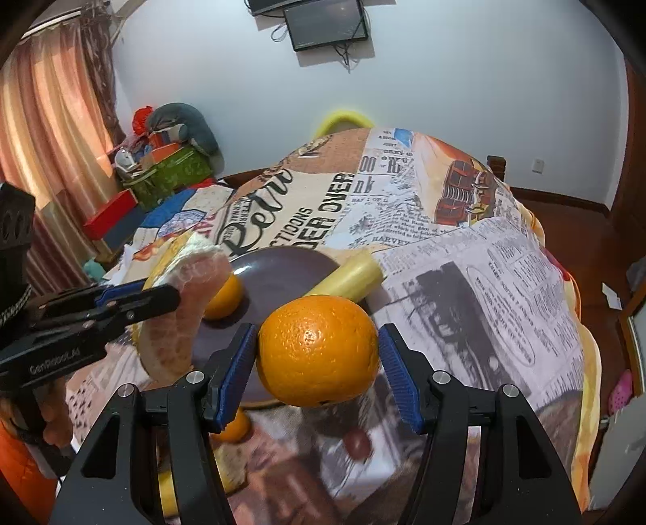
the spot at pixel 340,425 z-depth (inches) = 6.3
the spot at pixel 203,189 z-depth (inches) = 39.0
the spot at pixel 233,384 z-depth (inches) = 3.1
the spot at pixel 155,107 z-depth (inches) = 52.3
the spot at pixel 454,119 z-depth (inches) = 41.2
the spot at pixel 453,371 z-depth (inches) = 6.7
